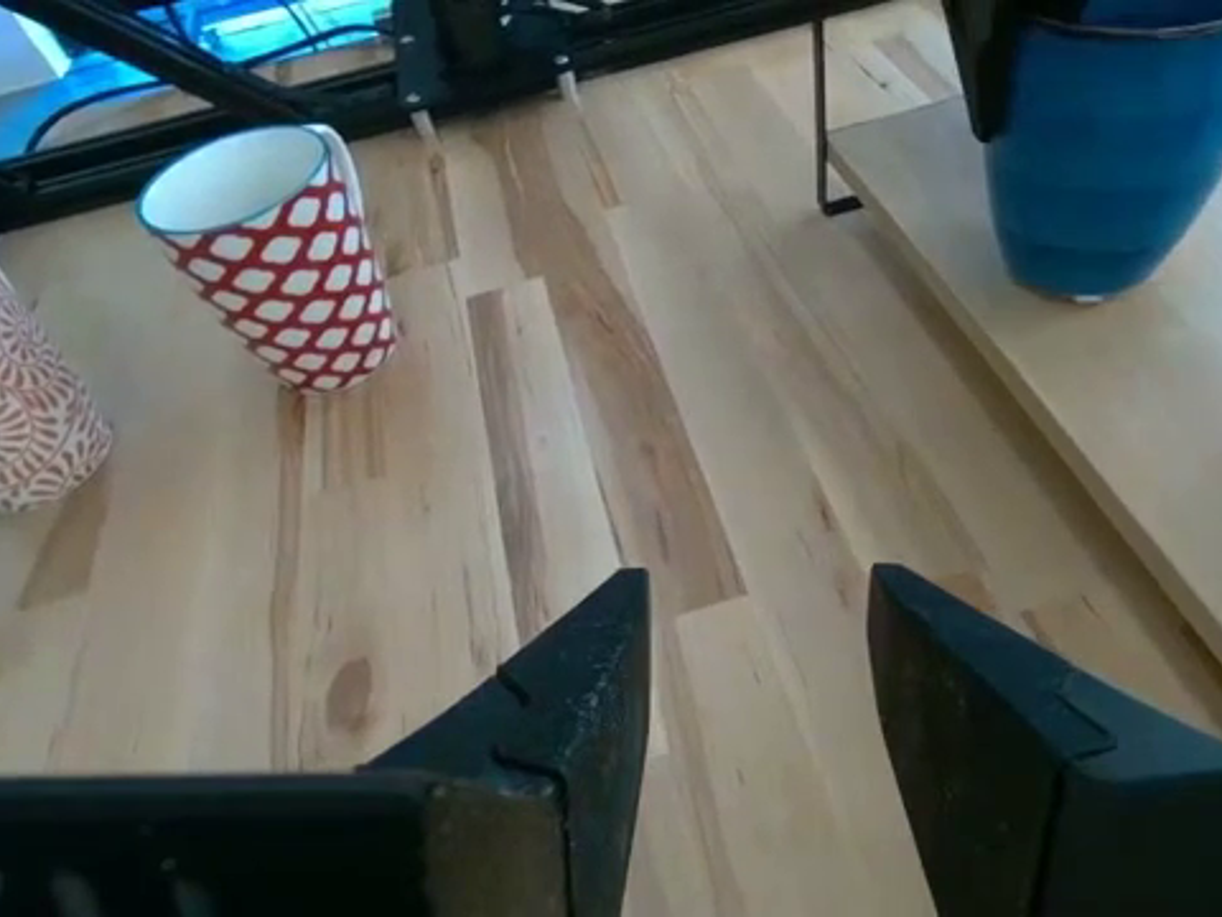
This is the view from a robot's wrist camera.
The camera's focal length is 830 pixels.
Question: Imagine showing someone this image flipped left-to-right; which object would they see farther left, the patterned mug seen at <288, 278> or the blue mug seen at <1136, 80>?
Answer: the blue mug

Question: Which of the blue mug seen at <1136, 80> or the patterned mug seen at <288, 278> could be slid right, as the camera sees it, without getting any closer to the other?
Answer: the blue mug

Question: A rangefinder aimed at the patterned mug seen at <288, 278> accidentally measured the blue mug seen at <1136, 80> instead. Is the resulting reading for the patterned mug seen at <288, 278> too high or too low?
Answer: too low

